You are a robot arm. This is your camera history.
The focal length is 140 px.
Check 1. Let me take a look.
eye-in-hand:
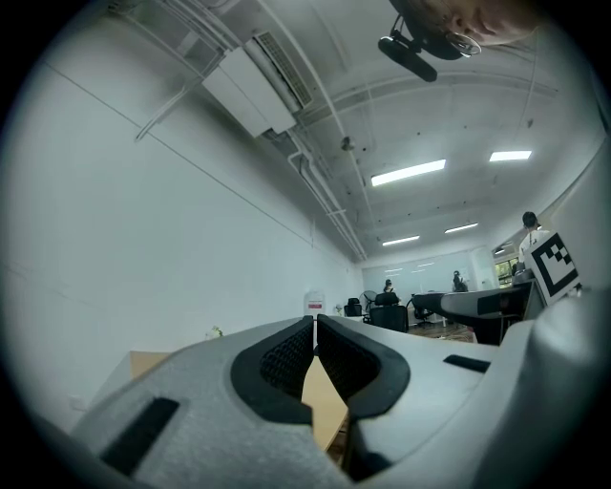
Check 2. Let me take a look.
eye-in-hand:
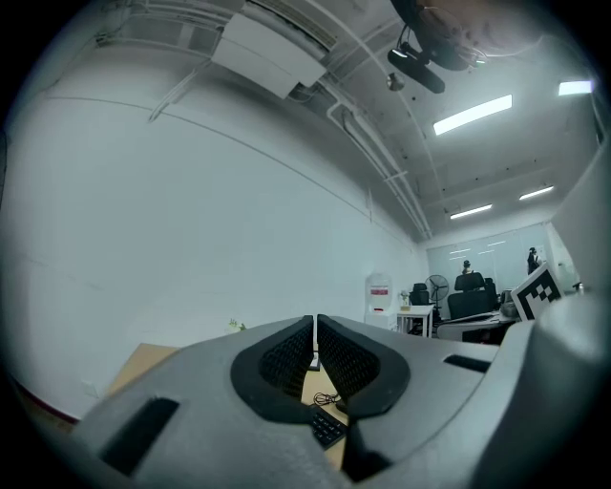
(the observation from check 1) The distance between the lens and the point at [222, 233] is one hundred thirteen centimetres.
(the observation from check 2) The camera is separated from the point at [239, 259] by eighty centimetres.
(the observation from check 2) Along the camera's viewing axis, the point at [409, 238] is three hundred fifty-four centimetres out.
